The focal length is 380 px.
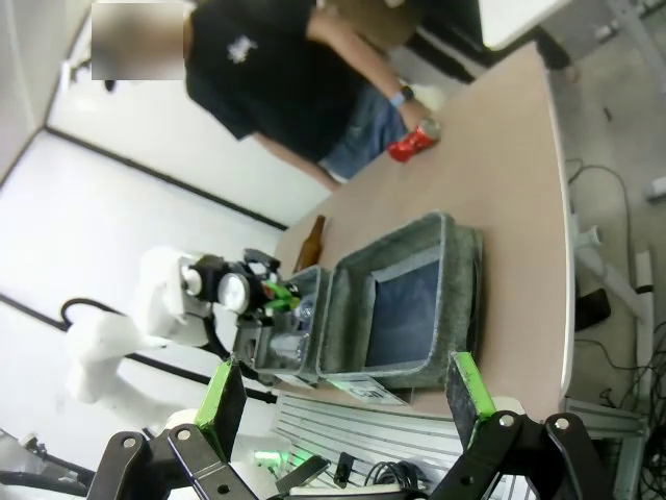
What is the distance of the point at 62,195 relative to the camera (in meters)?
1.528

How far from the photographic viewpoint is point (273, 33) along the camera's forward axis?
0.806 meters

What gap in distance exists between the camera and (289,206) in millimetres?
2011

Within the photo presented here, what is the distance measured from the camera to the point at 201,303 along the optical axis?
1.966 feet

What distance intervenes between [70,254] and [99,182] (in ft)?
1.392

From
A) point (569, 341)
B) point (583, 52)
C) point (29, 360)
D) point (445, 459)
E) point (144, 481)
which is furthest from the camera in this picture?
point (583, 52)

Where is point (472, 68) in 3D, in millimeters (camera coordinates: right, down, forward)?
(869, -1184, 2062)

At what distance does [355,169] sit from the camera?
1.092 meters

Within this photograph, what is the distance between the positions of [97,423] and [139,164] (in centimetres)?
133.5

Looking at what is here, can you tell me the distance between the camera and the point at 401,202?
0.751 m

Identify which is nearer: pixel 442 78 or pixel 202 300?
pixel 202 300

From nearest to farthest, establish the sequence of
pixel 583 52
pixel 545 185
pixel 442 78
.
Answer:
pixel 545 185 → pixel 583 52 → pixel 442 78

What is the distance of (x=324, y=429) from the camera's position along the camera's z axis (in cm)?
93.8

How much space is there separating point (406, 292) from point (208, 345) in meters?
0.363

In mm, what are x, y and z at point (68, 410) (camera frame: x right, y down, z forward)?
(-1212, 697, 1331)

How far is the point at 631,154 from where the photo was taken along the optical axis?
1102mm

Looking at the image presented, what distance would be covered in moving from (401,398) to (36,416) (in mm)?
1754

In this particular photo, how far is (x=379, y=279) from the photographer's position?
2.253 feet

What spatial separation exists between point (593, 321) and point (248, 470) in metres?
1.192

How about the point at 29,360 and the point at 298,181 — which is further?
the point at 298,181

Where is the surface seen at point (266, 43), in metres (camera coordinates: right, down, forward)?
(-0.164, -0.525, 0.819)

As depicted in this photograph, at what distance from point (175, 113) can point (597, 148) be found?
6.269 ft

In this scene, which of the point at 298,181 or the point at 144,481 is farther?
the point at 298,181
